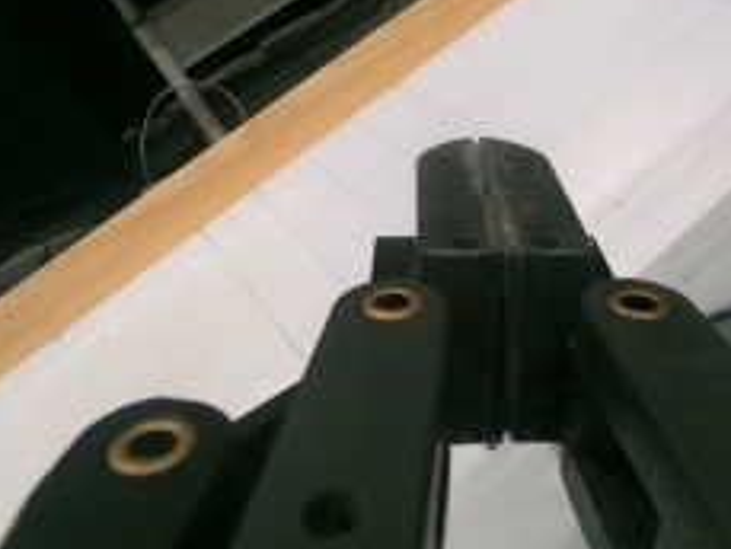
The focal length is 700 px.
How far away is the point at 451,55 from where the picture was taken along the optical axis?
1.157ft

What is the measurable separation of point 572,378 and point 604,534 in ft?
0.07

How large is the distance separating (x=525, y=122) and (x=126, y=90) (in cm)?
143.8

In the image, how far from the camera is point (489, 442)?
3.79 inches

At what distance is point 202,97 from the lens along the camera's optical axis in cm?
164.8

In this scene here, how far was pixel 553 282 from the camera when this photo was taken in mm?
89

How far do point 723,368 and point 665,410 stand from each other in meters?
0.01

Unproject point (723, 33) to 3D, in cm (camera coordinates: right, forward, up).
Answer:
(15.3, 27.7, 10.3)

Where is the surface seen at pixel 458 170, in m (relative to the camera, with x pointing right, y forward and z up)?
(0.016, 0.114, 0.017)

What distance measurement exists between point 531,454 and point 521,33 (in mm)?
227

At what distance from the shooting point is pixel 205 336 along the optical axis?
0.29m

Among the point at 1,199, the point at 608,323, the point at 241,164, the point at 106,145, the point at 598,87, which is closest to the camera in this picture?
the point at 608,323

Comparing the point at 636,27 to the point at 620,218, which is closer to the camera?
the point at 620,218

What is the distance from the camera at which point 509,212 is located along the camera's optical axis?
0.10 metres

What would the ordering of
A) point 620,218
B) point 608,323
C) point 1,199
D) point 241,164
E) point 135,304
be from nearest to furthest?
1. point 608,323
2. point 620,218
3. point 135,304
4. point 241,164
5. point 1,199

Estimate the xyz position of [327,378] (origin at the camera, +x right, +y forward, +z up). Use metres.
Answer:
(-0.004, 0.069, -0.010)

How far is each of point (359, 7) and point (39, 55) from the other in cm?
90.9

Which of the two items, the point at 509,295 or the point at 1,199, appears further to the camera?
the point at 1,199

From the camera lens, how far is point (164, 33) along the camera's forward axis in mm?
1541

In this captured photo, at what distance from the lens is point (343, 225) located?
0.30 metres

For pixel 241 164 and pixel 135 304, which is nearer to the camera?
pixel 135 304

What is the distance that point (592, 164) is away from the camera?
26.2 centimetres

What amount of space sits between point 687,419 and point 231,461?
0.04m
